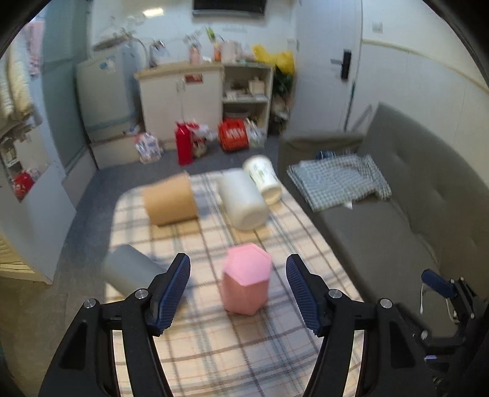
Using the printed paper cup at pixel (264, 176) as the baseline, is the grey cup at pixel (131, 270) farther from the camera or closer to it? -> closer
In the wrist camera image, does the grey cup at pixel (131, 270) need to be moved right or left to be at the printed paper cup at pixel (264, 176)? -> right
Looking at this image, is the white cup at pixel (244, 202) placed to the right or the left of the checked cloth at pixel (339, 180)? -> left
The checked cloth at pixel (339, 180) is the target. Which way does the pink hexagonal cup at pixel (246, 280) have to move in the image to reach it, right or left? -> right
